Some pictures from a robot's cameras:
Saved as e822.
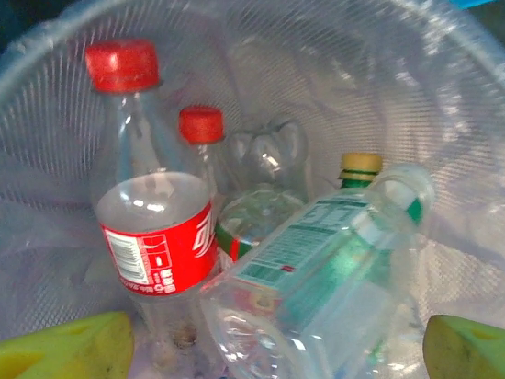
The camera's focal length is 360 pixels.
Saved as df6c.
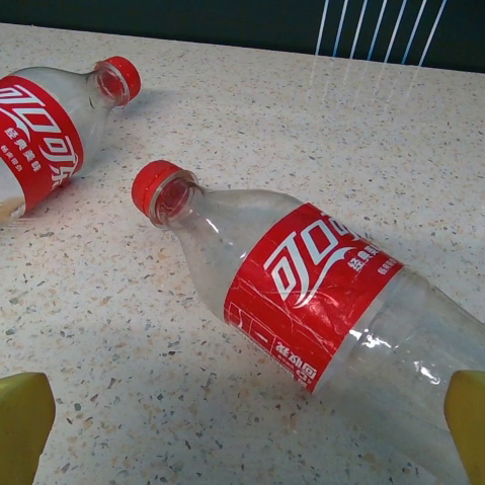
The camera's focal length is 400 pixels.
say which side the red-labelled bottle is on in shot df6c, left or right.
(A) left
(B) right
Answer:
(B) right
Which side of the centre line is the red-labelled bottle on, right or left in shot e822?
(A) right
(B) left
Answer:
(B) left
